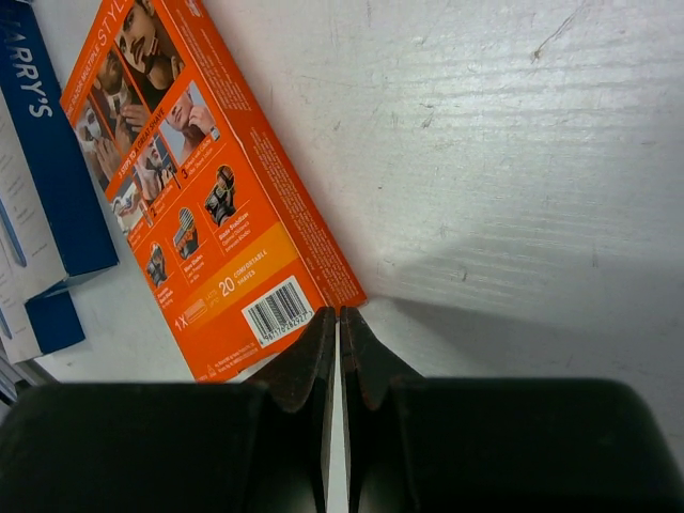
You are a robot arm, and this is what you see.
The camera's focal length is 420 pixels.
the orange box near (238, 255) sideways distance from gripper = Left by 3.8 cm.
the orange box along-axis offset from fingertips = 2.7 cm.
